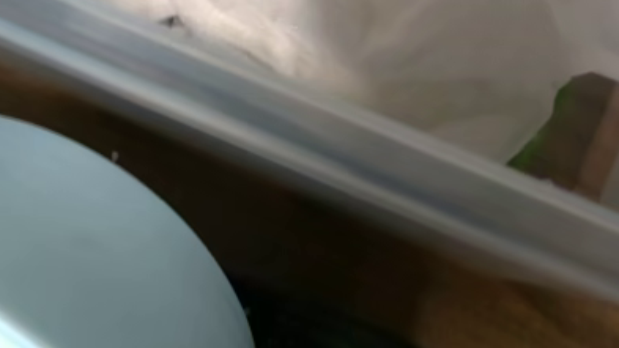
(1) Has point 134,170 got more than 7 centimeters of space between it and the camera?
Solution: Yes.
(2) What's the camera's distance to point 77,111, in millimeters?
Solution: 140 millimeters, roughly.
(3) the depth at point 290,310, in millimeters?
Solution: Roughly 136 millimeters from the viewpoint.
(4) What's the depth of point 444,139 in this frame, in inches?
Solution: Its depth is about 5 inches.
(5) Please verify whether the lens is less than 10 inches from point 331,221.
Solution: Yes.
